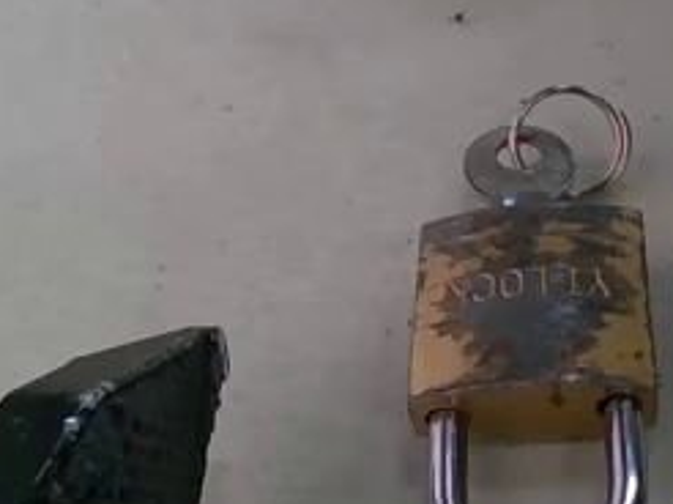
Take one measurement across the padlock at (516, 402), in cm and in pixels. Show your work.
Physical size: about 2.2 cm
Edges: (411, 402), (655, 402)
Size in pixels = 655 - 411 = 244 px
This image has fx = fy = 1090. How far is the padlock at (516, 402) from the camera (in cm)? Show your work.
Depth = focal length * physical size / size in pixels = 1090 * 2.2 / 244 = 9.8 cm
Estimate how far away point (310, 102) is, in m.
0.13
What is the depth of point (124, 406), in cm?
8.2
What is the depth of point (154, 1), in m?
0.15
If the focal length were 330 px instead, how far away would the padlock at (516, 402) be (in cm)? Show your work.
Depth = focal length * physical size / size in pixels = 330 * 2.2 / 244 = 3.0 cm
